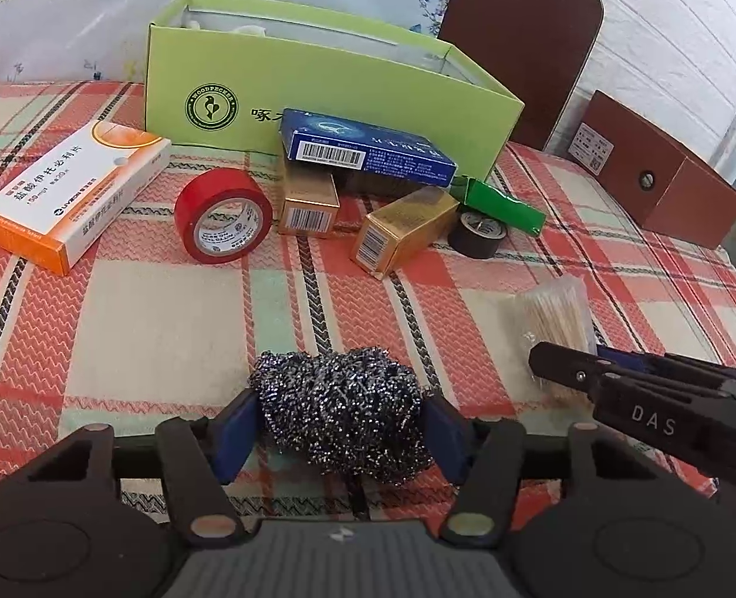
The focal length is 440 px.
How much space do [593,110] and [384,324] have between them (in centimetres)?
49.8

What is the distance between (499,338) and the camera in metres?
0.241

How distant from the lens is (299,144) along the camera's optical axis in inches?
9.29

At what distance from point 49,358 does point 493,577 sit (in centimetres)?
17.6

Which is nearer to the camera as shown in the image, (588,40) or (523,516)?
(523,516)

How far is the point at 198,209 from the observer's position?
0.180m

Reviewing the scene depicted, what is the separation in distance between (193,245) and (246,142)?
0.406 ft

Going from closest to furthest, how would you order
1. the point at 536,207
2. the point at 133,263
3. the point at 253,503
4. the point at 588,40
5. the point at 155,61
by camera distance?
the point at 253,503, the point at 133,263, the point at 155,61, the point at 536,207, the point at 588,40

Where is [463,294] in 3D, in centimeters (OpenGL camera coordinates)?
(5.8, 0.3, -25.9)

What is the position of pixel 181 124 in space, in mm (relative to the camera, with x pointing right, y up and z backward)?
(-125, 119, -259)

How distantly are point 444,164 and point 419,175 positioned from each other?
0.059 feet

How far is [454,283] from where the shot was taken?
0.263m

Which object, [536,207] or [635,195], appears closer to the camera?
[536,207]

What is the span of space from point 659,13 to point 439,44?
1.262 feet

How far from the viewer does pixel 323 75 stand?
258 millimetres

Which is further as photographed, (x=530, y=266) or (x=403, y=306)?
(x=530, y=266)

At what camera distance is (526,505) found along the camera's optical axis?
165 millimetres

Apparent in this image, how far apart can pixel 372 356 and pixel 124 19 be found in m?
0.395

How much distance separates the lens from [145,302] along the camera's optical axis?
0.592 ft

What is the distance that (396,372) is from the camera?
5.85 inches

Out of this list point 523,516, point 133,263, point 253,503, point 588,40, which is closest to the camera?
point 253,503

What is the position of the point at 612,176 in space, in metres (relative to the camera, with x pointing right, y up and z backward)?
(0.320, 0.156, -0.487)

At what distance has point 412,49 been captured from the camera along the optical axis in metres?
0.393
